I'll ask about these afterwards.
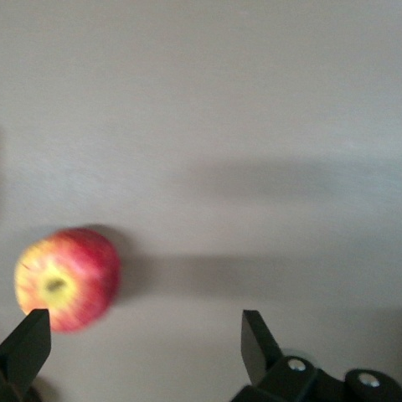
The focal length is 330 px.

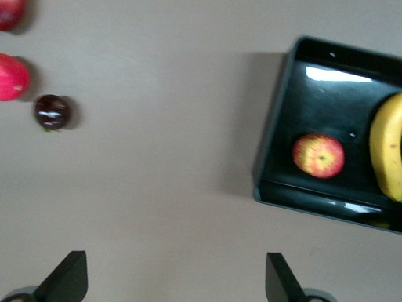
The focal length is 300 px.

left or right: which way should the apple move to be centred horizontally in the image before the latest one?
right
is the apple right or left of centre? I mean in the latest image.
right
